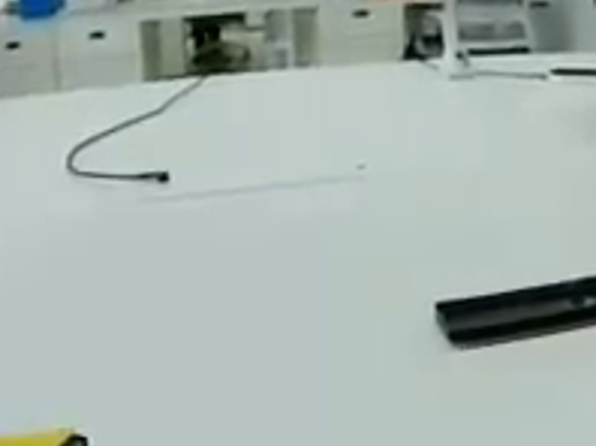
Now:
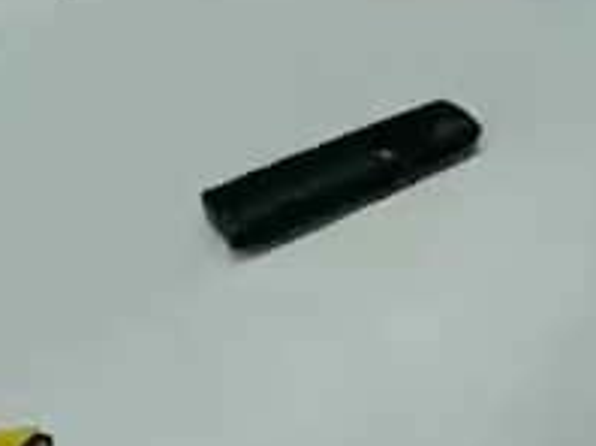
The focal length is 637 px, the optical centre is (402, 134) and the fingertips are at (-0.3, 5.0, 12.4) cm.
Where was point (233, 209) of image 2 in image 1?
[458, 318]
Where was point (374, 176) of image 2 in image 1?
[576, 312]
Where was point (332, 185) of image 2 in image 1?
[540, 315]
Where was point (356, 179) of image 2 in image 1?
[560, 312]
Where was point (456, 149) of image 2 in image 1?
out of view
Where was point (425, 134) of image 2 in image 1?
out of view
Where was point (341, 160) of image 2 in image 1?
[551, 298]
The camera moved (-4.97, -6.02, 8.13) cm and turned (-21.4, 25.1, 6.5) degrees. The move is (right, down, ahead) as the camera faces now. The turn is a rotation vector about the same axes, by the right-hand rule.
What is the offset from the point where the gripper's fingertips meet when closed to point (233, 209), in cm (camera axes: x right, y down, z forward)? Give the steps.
In image 1: (458, 318)
Lens distortion: small
With the camera's turn undone = (458, 318) rotated by (21.4, -25.1, -6.5) degrees = (177, 84)
Parallax in y = 84 − 209 = -125 px
Pixels from centre = 84 − 134 = -50 px
Depth = (focal length × move down − pixels from centre × move ahead) / parallax = (637 × (-6.02) − (-50) × 8.13) / (-125) = (-3834.74 − (-406.5)) / (-125) = -3428.24 / (-125) = 27.4 cm
Right of the camera ≈ -7.5 cm
Down from the camera ≈ 3.3 cm
From the fingertips = (right, down, depth) − fingertips = (-7.5, 3.3, 27.4) − (-0.3, 5.0, 12.4) = (-7.2, -1.7, 15.0) cm
Between the fingers? no
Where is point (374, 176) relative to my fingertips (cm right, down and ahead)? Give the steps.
In image 1: (576, 312)
Lens distortion: too large to triangulate
Depth ≈ 31.2 cm
Right of the camera = (x − centre x) × depth / focal length = (374 − 402) × 31.2 / 637 = -1.4 cm
Down from the camera = (y − centre y) × depth / focal length = (176 − 134) × 31.2 / 637 = 2.1 cm
From the fingertips = (right, down, depth) − fingertips = (-1.4, 2.1, 31.2) − (-0.3, 5.0, 12.4) = (-1.1, -2.9, 18.8) cm
Between the fingers? no
